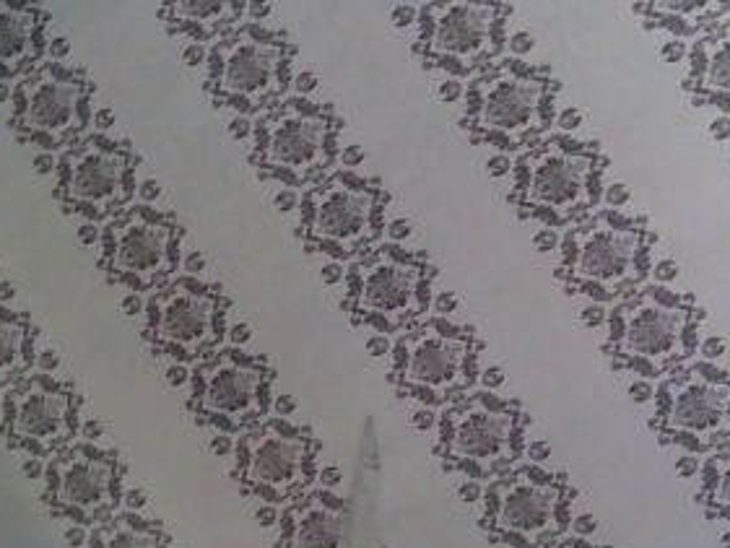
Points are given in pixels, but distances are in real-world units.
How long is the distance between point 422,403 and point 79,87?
330 millimetres

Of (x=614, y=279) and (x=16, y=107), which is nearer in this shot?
(x=614, y=279)

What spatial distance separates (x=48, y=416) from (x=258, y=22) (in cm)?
32.0

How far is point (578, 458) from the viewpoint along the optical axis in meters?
0.69

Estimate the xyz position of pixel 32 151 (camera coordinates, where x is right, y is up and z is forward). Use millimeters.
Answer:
(-238, 87, 742)

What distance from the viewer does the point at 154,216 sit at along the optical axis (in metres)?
0.73

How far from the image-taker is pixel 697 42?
673 millimetres

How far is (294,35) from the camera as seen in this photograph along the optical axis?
2.341 ft

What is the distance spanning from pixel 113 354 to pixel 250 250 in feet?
0.41

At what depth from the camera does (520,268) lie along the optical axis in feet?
2.27

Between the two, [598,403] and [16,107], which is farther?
[16,107]

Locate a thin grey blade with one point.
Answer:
[365,538]

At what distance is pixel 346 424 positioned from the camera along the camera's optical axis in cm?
71.1

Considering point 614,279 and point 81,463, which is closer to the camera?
point 614,279

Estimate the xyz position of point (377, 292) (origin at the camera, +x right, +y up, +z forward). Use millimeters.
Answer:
(9, -13, 707)

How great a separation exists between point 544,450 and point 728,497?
0.13 m

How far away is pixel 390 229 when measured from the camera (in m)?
0.70

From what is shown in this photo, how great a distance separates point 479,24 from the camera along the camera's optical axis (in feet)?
2.28
